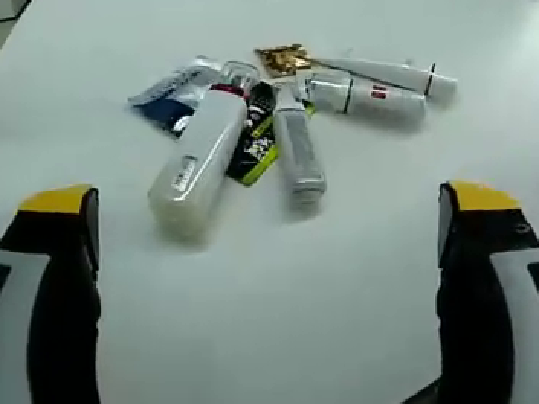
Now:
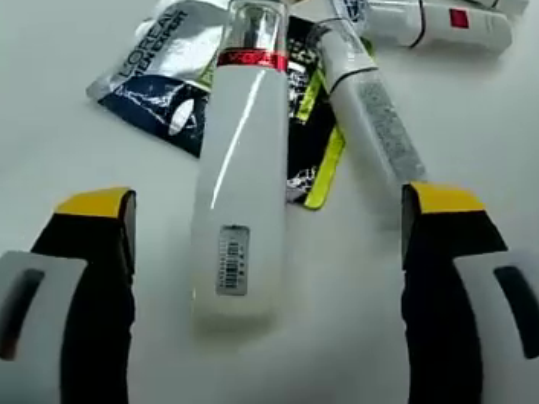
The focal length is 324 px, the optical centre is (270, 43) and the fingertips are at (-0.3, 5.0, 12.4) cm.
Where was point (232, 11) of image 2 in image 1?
[226, 71]
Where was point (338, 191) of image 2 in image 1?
[265, 178]
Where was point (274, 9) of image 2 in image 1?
[250, 73]
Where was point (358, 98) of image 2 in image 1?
[285, 121]
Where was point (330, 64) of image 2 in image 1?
[276, 108]
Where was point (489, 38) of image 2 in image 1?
[404, 108]
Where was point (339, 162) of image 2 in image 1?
[272, 163]
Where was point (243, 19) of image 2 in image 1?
[232, 76]
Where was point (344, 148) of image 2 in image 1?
[277, 156]
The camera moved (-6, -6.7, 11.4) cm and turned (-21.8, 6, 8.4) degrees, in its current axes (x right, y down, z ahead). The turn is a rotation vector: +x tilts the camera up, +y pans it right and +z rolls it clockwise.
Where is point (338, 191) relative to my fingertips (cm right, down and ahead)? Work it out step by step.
Match in image 1: (265, 178)
Lens distortion: large, but it has little effect on this depth
With the camera's turn undone = (265, 178) rotated by (21.8, -6, -8.4) degrees = (242, 50)
Disparity in y = 50 − 191 = -141 px
Pixels from centre = 50 − 43 = 7 px
Depth = (focal length × move down − pixels from centre × move ahead) ÷ disparity = (324 × (-6.7) − 7 × 11.4) ÷ (-141) = (-2170.8 − 79.8) ÷ (-141) = -2250.6 ÷ (-141) = 16.0 cm
Right of the camera ≈ 3.7 cm
Down from the camera ≈ 8.0 cm
Offset = (right, down, depth) − fingertips = (3.7, 8.0, 16.0) − (-0.3, 5.0, 12.4) = (4.0, 3.0, 3.6) cm
Between the fingers? no
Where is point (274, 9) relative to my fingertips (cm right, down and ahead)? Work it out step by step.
Match in image 1: (250, 73)
Lens distortion: small
With the camera's turn undone = (250, 73) rotated by (21.8, -6, -8.4) degrees = (209, -48)
Disparity in x = 209 − 274 = -65 px
Pixels from centre = 209 − 270 = -61 px
Depth = (focal length × move right − pixels from centre × move ahead) ÷ disparity = (324 × (-6) − (-61) × 11.4) ÷ (-65) = (-1944 − (-695.4)) ÷ (-65) = -1248.6 ÷ (-65) = 19.2 cm
Right of the camera = (x − centre x) × depth ÷ focal length = (274 − 270) × 19.2 ÷ 324 = 0.2 cm
Down from the camera = (y − centre y) × depth ÷ focal length = (9 − 43) × 19.2 ÷ 324 = -2.0 cm
Offset = (right, down, depth) − fingertips = (0.2, -2.0, 19.2) − (-0.3, 5.0, 12.4) = (0.5, -7.0, 6.8) cm
Between the fingers? no
